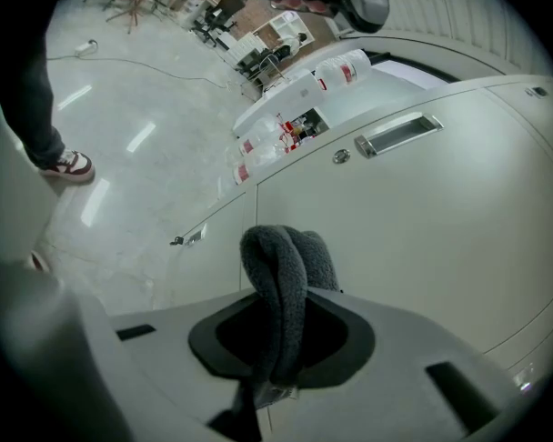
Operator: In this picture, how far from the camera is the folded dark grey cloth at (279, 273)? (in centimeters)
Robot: 9 centimeters
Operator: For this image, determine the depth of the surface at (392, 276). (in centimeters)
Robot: 8 centimeters
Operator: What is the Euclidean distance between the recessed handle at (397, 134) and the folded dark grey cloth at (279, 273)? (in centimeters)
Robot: 19 centimeters
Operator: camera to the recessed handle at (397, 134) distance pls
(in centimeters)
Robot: 11 centimeters
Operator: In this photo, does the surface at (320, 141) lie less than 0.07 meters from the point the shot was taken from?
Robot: no
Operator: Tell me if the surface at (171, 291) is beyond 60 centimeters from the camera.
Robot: no
